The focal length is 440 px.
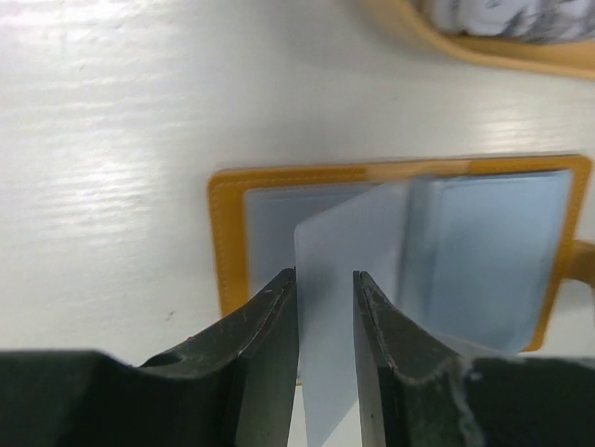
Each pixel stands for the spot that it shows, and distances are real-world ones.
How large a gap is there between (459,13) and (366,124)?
0.167 feet

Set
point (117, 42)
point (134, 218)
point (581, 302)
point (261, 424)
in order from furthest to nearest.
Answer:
point (581, 302) > point (134, 218) > point (117, 42) > point (261, 424)

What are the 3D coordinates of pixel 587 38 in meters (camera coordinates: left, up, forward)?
(-0.087, 0.056, 0.123)

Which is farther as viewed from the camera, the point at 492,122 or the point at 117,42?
the point at 492,122

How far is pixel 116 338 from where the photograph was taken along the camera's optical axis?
0.182 metres

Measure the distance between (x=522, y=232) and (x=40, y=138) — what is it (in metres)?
0.182

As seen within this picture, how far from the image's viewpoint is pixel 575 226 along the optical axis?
187mm

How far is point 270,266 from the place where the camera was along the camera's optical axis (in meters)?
0.177

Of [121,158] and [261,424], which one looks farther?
[121,158]

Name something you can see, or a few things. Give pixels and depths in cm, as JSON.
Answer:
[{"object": "orange oval tray", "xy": [553, 69], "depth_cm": 14.6}]

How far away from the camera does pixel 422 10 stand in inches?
4.87

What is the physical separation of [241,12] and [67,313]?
12.7 cm

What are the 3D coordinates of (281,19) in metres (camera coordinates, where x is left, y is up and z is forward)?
(0.005, 0.065, 0.140)

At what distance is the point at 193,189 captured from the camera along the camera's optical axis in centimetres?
16.0

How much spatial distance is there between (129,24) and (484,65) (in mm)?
120

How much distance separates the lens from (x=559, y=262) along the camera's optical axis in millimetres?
192

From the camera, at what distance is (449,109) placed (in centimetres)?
15.9

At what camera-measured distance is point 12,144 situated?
147 mm
